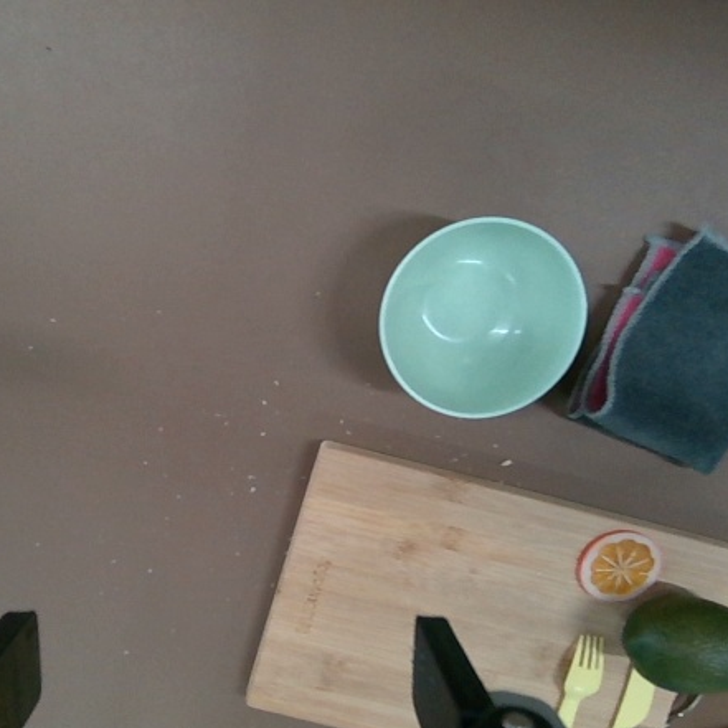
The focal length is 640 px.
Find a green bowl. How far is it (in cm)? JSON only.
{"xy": [486, 301], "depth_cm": 40.5}
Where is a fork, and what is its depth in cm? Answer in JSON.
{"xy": [588, 661], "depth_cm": 47.8}
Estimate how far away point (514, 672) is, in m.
0.49
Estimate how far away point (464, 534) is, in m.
0.46
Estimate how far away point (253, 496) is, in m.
0.47
